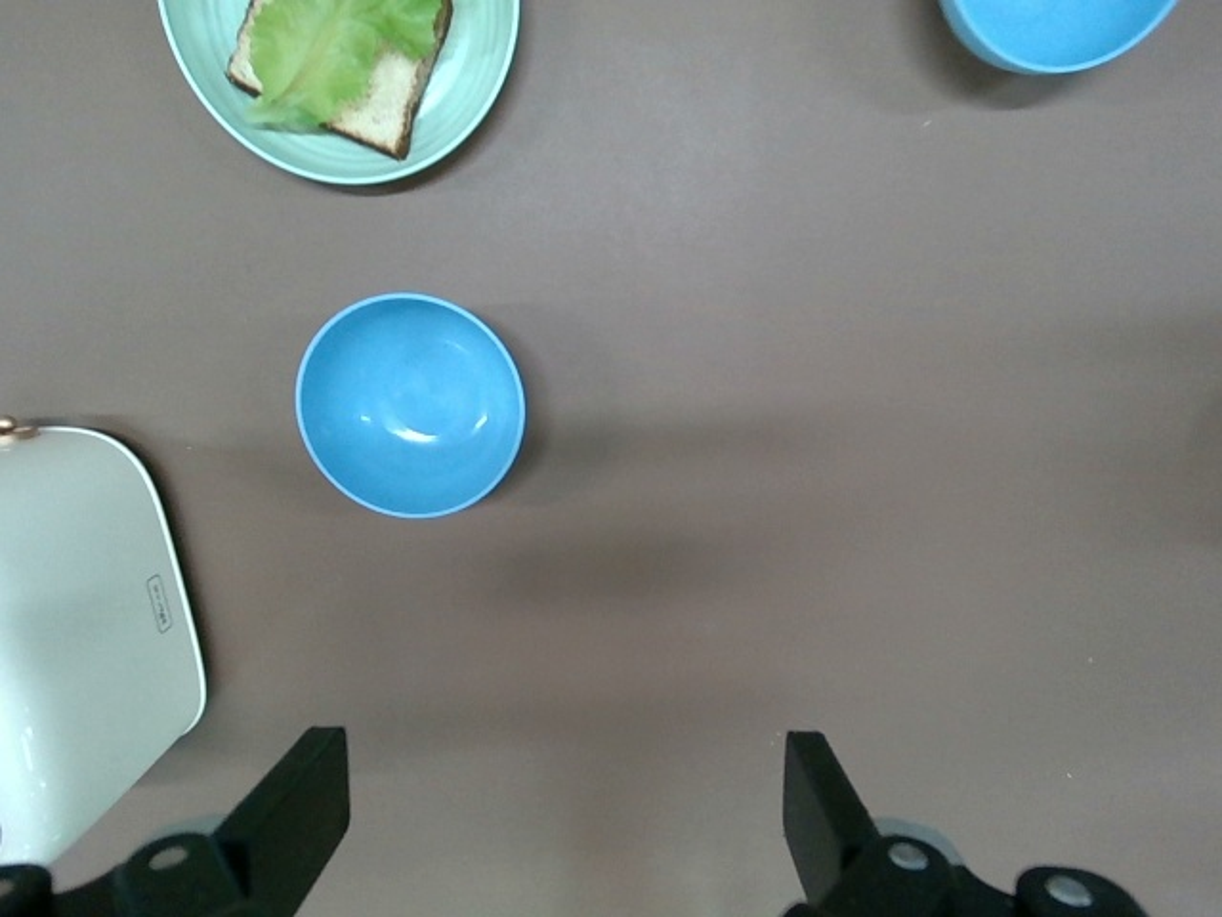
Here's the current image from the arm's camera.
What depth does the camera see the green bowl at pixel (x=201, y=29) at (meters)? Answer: 0.419 meters
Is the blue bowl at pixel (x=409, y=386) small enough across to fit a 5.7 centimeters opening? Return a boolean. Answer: False
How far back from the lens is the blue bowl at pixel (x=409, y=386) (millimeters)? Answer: 470 millimeters
